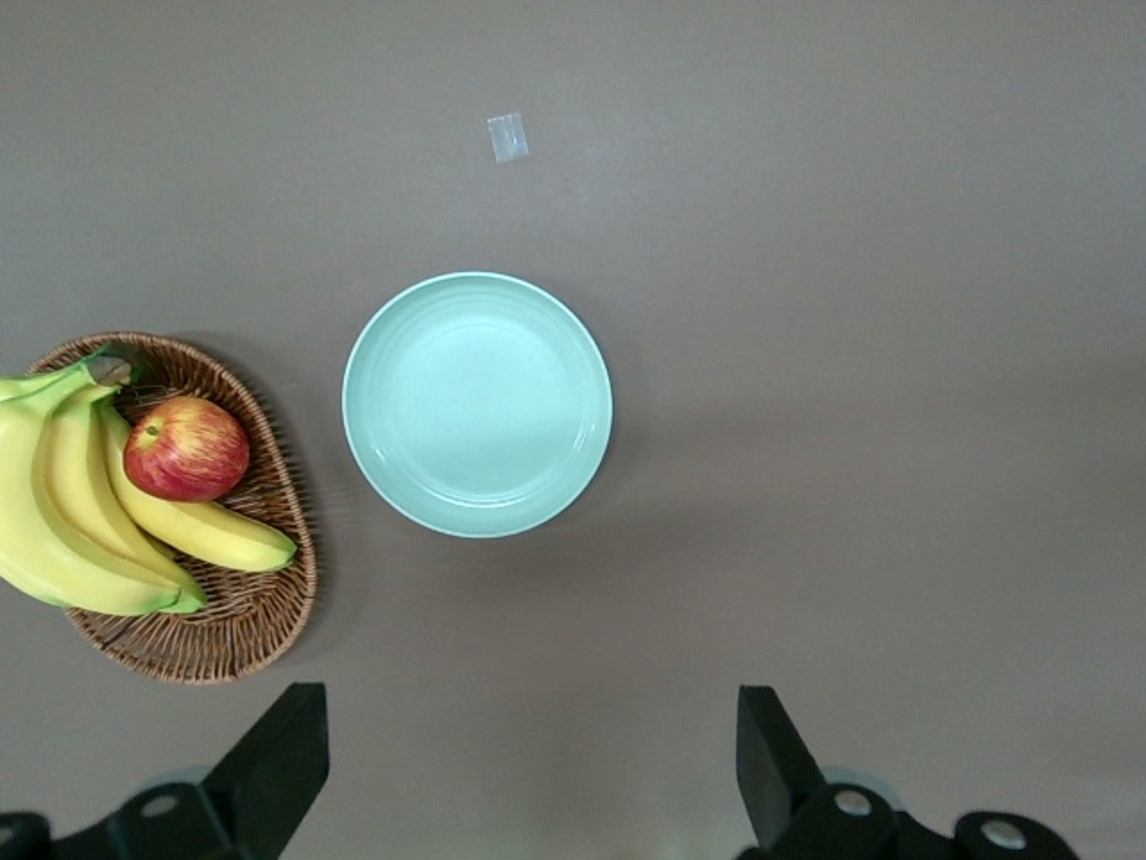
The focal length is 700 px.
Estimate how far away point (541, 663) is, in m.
0.579
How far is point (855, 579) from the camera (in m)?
0.564
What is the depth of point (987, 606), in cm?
57.0
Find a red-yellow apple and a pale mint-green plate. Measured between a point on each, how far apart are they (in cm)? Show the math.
Red-yellow apple: pixel (188, 448), depth ≈ 46.2 cm
Pale mint-green plate: pixel (475, 386), depth ≈ 52.6 cm
Gap across the image ≈ 18.9 cm
Depth gap = 52.6 - 46.2 = 6.4 cm
Distance = √(gap across the image² + depth gap²) = √(18.9² + 6.4²) = 20.0 cm
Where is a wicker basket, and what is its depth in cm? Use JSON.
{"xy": [253, 619], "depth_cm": 55.0}
